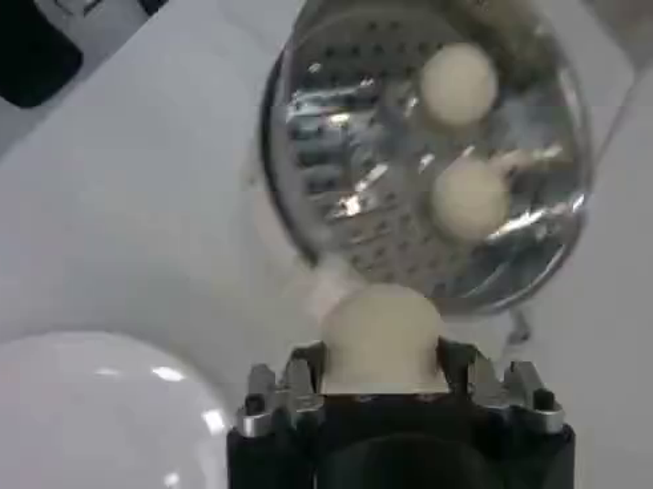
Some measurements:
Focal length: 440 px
Please give distance of the spot at pixel <381, 445> from the spot at pixel <635, 110>. In inches, please. Tell me briefly.
~32.9 in
The spot at pixel <206, 112> and the spot at pixel <458, 246>: distance in inches? Tell me briefly.
Around 12.2 in, point to point.
Which is nearer to the camera, would you say: the spot at pixel <458, 246> or the spot at pixel <206, 112>? Answer in a sentence.
The nearer one is the spot at pixel <458, 246>.
Judging by depth only, is the spot at pixel <635, 110> nearer to the viewer than the spot at pixel <381, 445>? (yes/no)
No.
Where along the depth axis is the spot at pixel <378, 81>, counting from the camera in inches? Tell me briefly.
15.8 in, roughly.
Can you estimate how far the spot at pixel <261, 322> is from the spot at pixel <378, 81> in inches? Tell me briefly.
Roughly 11.0 in.
How far does the camera sit from the spot at pixel <483, 213> in inches? Tell me briefly.
About 14.7 in.
does the spot at pixel <261, 322> sit further than 50 in away from the lens
(yes/no)
No.
